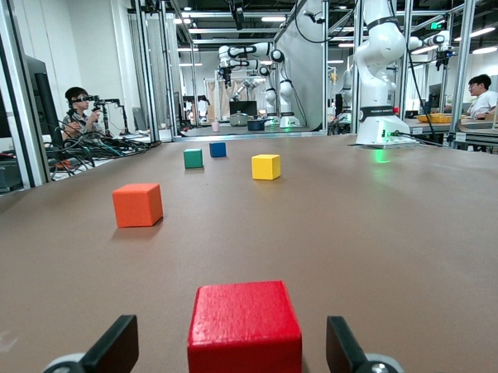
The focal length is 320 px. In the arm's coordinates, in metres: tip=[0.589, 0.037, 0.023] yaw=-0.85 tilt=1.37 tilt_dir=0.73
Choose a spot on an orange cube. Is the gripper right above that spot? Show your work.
Orange cube: pixel (137, 204)
Where the gripper would land: (233, 323)
Offset right in the picture ≈ -0.143 m
Offset up in the picture ≈ 0.263 m
Picture right, in the arm's axes = (cos(yaw), sin(yaw)) = (cos(-0.85), sin(-0.85)) = (0.660, -0.751)
Picture up, in the arm's axes = (-sin(yaw), cos(yaw)) = (0.751, 0.660)
Move = offset right × picture right + offset up × picture up = -0.143 × (0.660, -0.751) + 0.263 × (0.751, 0.660) = (0.103, 0.281) m
Goal = tip + move = (0.589, 0.037) + (0.103, 0.281) = (0.692, 0.318) m
Length of the move = √(0.103² + 0.281²) = 0.299 m
Lined up (within 0.02 m)? 0.299 ≥ 0.02, so no
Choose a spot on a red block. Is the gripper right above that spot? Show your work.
Red block: pixel (245, 337)
Where the gripper would land: (233, 323)
Offset right in the picture ≈ 0.008 m
Offset up in the picture ≈ -0.024 m
Picture right, in the arm's axes = (cos(yaw), sin(yaw)) = (cos(-0.85), sin(-0.85)) = (0.660, -0.751)
Picture up, in the arm's axes = (-sin(yaw), cos(yaw)) = (0.751, 0.660)
Move = offset right × picture right + offset up × picture up = 0.008 × (0.660, -0.751) + (-0.024) × (0.751, 0.660) = (-0.013, -0.022) m
Goal = tip + move = (0.589, 0.037) + (-0.013, -0.022) = (0.576, 0.015) m
Length of the move = √((-0.013)² + (-0.022)²) = 0.026 m
Lined up (within 0.02 m)? 0.026 ≥ 0.02, so no
